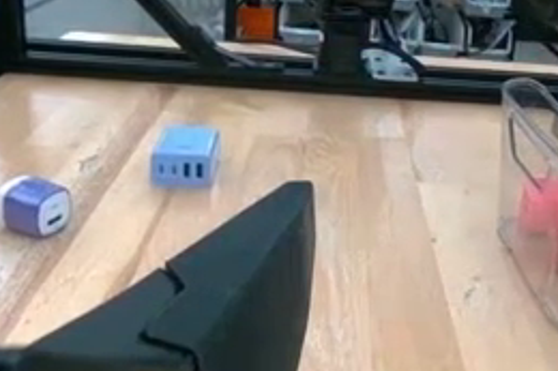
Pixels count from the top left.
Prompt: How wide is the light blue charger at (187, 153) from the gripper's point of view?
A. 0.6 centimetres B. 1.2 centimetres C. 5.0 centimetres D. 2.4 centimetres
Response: C.

